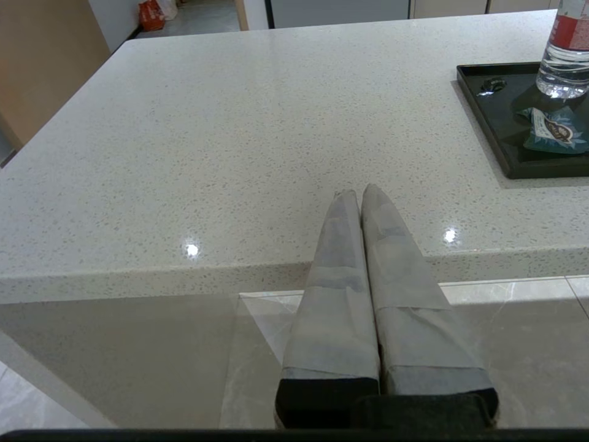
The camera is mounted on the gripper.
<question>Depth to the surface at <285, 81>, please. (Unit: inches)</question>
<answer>23.5 in.</answer>
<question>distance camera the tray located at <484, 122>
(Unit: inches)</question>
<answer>17.5 in.</answer>
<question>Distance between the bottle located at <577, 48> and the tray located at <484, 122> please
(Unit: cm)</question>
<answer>13.7 cm.</answer>
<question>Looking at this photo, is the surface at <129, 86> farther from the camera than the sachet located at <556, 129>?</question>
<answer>Yes.</answer>
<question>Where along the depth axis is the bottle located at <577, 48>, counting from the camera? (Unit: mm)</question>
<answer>439 mm.</answer>
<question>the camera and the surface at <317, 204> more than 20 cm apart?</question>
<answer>Yes.</answer>
